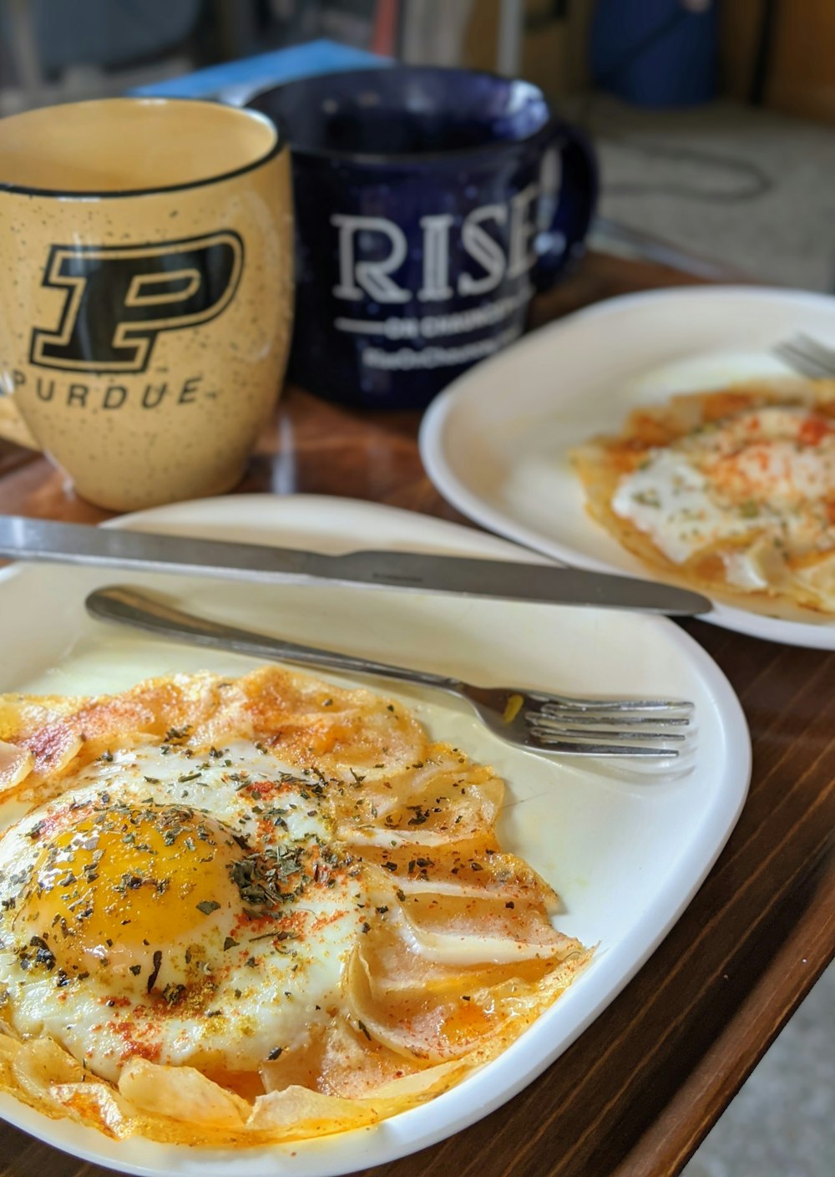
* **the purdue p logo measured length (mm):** 63
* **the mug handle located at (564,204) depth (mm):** 629
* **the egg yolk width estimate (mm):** 38
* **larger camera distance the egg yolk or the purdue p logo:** purdue p logo
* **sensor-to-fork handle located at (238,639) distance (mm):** 466
